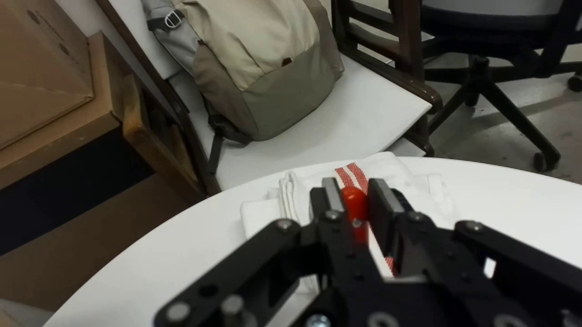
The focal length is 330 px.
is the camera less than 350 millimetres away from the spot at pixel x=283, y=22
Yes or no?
No
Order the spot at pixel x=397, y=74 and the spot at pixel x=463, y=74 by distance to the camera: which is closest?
spot at pixel x=397, y=74
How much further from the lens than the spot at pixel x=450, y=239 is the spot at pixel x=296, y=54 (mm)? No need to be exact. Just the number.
521
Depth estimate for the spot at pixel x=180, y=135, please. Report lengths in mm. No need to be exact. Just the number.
763
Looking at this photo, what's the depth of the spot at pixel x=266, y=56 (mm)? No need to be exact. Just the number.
628
